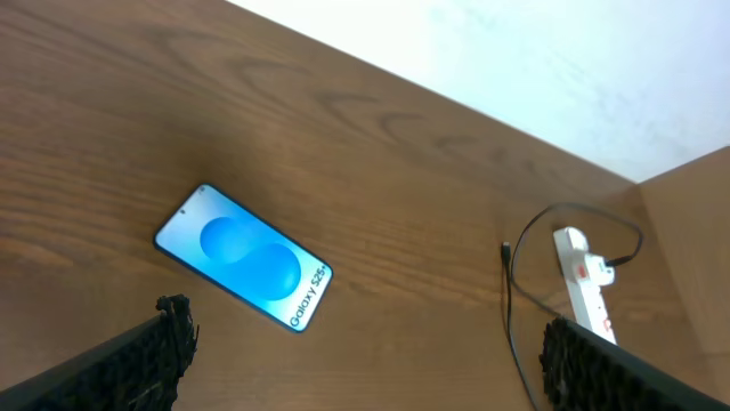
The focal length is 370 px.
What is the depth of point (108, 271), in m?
0.287
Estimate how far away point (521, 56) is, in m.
0.558
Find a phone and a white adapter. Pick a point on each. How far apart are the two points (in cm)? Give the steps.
Phone: at (213, 235), depth ~ 33.5 cm
White adapter: at (589, 275), depth ~ 57.1 cm
Difference in the image plane ~ 49.0 cm
Depth difference = 57.1 - 33.5 = 23.6 cm
Total distance = sqrt(difference in the image plane**2 + depth difference**2) = sqrt(49.0**2 + 23.6**2) = 54.4 cm
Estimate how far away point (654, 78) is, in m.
0.621
